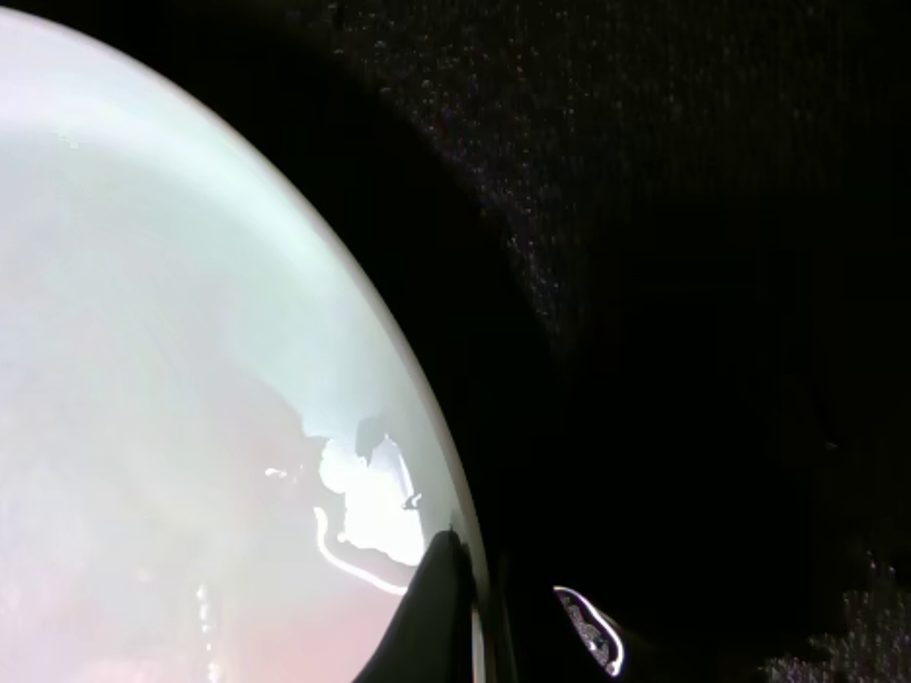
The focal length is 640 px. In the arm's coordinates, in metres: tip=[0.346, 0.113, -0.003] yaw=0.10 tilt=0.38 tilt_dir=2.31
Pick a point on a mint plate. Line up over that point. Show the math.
Mint plate: pixel (80, 391)
Going straight down, the gripper lands at: (481, 540)
Offset right in the picture ~ -0.079 m
Offset up in the picture ~ 0.022 m
Picture right, in the arm's axes = (cos(yaw), sin(yaw)) = (cos(0.10), sin(0.10)) = (0.995, 0.100)
Picture up, in the arm's axes = (-sin(yaw), cos(yaw)) = (-0.100, 0.995)
Move = offset right * picture right + offset up * picture up = -0.079 * (0.995, 0.100) + 0.022 * (-0.100, 0.995) = (-0.081, 0.014) m
New position = tip + move = (0.346, 0.113) + (-0.081, 0.014) = (0.265, 0.127) m
Length of the move = sqrt((-0.081)**2 + 0.014**2) = 0.082 m
Lined up before the move (within 0.02 m)? 0.082 >= 0.02, so no
